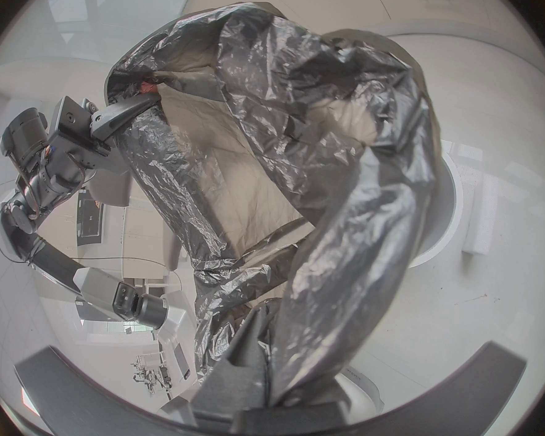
distance camera to the spot at (127, 287) (m):
0.268
camera-to-spot at (123, 222) distance (m):
1.772
distance camera to the spot at (170, 337) (m):
0.285
